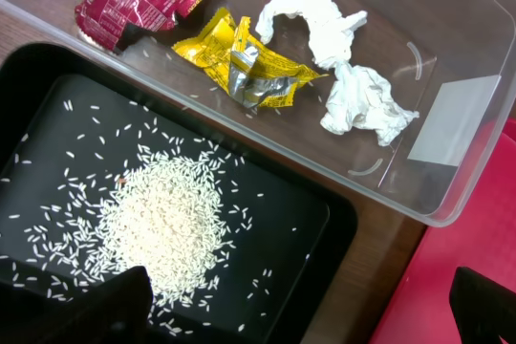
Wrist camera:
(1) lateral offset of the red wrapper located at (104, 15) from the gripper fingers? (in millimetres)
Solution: Left: 139 millimetres
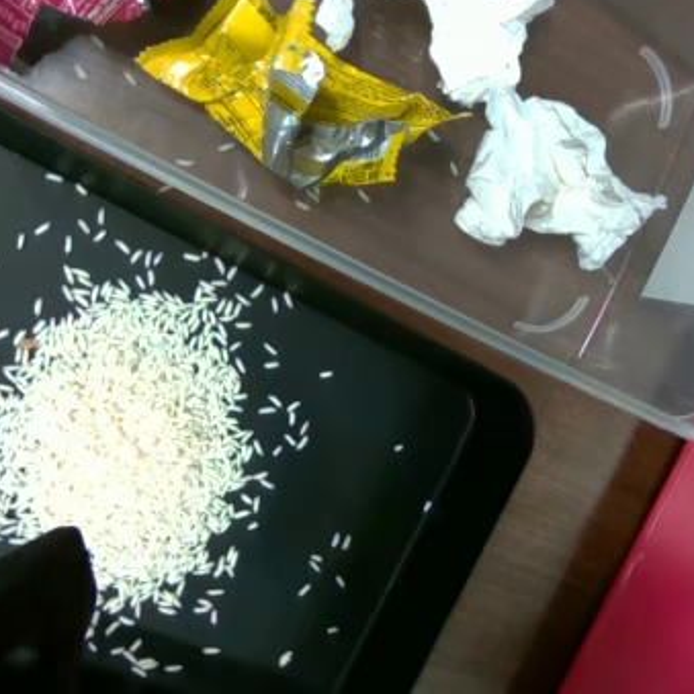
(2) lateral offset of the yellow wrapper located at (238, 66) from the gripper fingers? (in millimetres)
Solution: Left: 67 millimetres
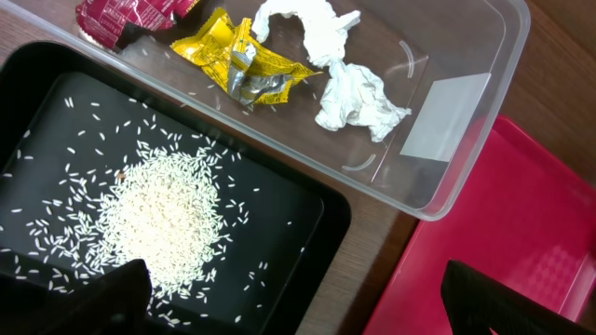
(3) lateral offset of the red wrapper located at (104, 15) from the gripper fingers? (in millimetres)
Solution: Left: 139 millimetres
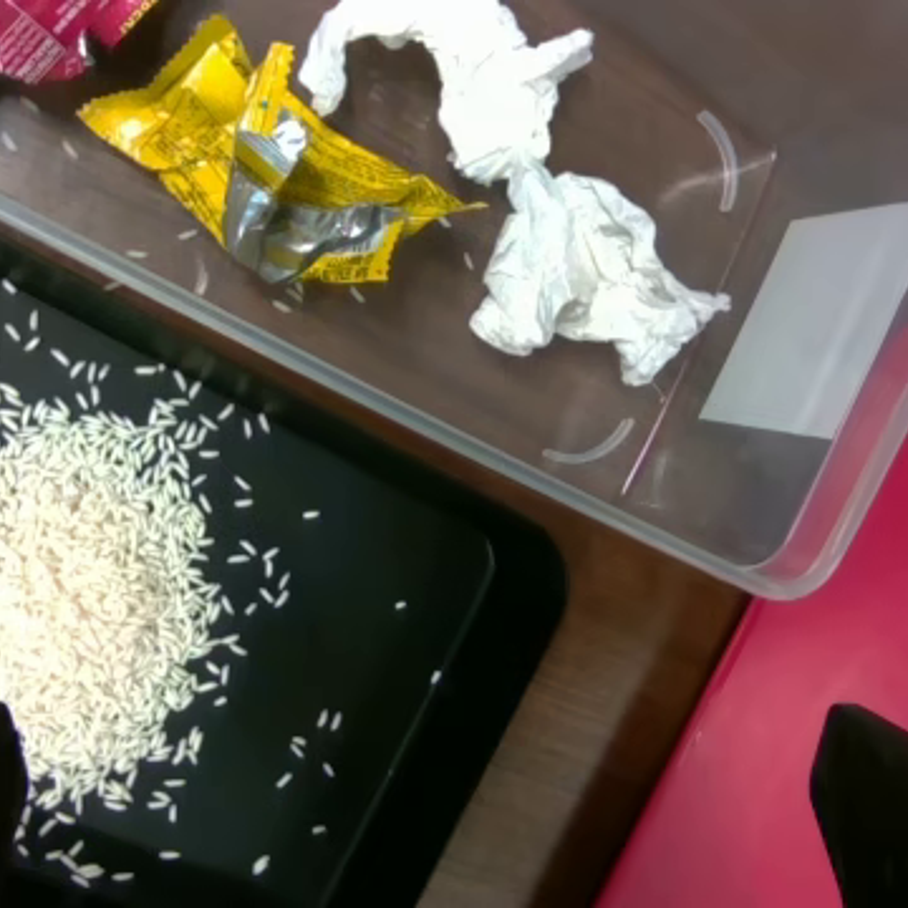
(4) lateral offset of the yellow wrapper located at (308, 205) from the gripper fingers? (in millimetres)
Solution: Left: 34 millimetres
